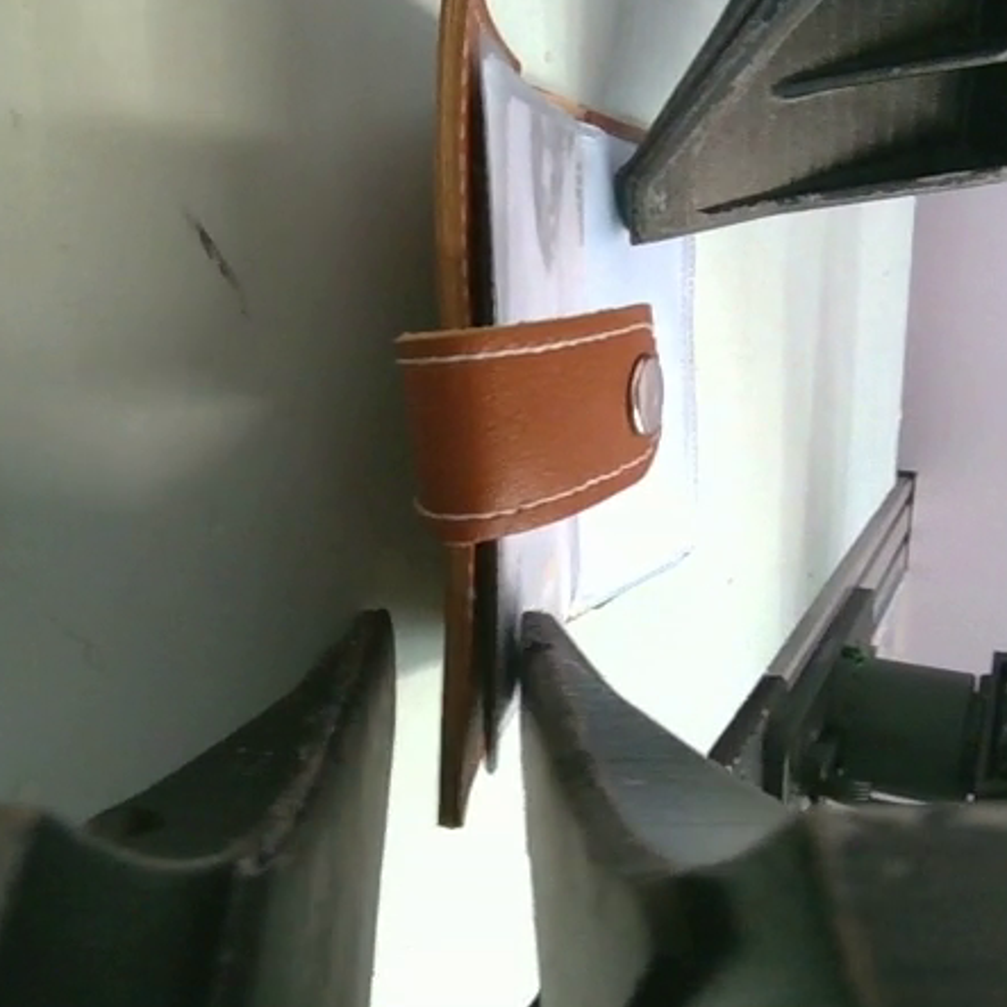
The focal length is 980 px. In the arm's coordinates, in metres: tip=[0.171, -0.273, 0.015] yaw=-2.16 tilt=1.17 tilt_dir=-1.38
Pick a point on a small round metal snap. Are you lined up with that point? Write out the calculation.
Small round metal snap: pixel (648, 392)
Going straight down, the gripper lands at: (382, 622)
Error right in the image: about 0.015 m
Error up in the image: about 0.037 m
Image right, in the arm's axes = (cos(yaw), sin(yaw)) = (cos(-2.16), sin(-2.16)) = (-0.556, -0.831)
Image up, in the arm's axes = (-sin(yaw), cos(yaw)) = (0.831, -0.556)
Move = error right * image right + error up * image up = 0.015 * (-0.556, -0.831) + 0.037 * (0.831, -0.556) = (0.022, -0.033) m
Goal = tip + move = (0.171, -0.273) + (0.022, -0.033) = (0.193, -0.306) m
Length of the move = sqrt(0.022^2 + (-0.033)^2) = 0.040 m
Lined up (within 0.02 m)? 0.040 >= 0.02, so no
